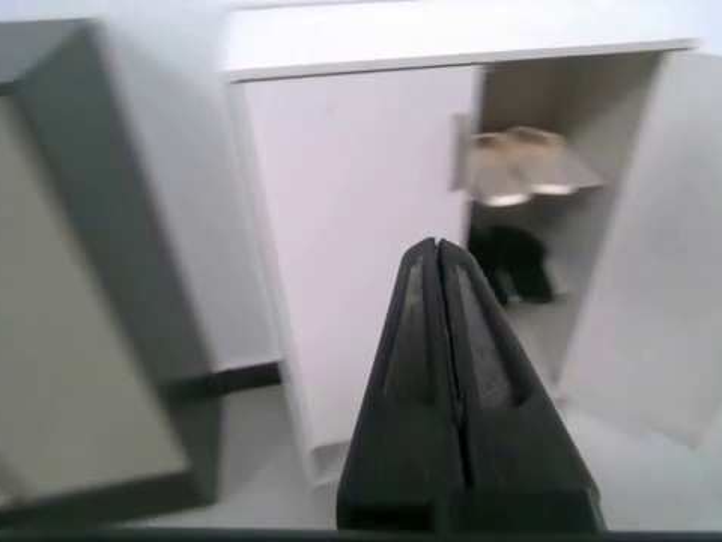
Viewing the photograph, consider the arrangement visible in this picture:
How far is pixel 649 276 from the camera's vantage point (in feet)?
2.11

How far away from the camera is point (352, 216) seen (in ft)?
1.80

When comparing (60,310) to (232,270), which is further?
(232,270)

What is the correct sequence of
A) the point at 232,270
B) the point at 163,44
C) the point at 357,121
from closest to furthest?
the point at 357,121
the point at 163,44
the point at 232,270

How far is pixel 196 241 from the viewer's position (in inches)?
33.08

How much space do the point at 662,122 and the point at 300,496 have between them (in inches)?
32.37

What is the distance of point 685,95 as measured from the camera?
51.2cm

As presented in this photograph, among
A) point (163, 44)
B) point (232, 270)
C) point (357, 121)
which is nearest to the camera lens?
point (357, 121)

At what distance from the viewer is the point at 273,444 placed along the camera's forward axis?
97.5cm

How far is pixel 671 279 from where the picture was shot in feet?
2.08

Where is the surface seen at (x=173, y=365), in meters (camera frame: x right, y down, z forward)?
(-0.282, 0.143, 0.762)

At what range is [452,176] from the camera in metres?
0.54

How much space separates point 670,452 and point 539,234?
496 millimetres

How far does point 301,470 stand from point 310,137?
676mm

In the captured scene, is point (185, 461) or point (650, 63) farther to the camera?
point (185, 461)

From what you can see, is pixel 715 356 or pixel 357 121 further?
pixel 715 356

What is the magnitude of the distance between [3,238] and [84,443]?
34.4cm

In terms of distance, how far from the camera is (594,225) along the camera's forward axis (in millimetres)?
670

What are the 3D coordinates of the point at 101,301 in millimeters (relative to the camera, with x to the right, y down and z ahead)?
(-297, 36, 584)

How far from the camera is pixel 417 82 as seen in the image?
18.64 inches

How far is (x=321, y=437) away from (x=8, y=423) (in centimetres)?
42.4

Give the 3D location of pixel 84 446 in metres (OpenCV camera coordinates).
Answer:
(-0.395, 0.252, 0.728)

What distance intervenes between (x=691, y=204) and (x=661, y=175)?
0.05 meters
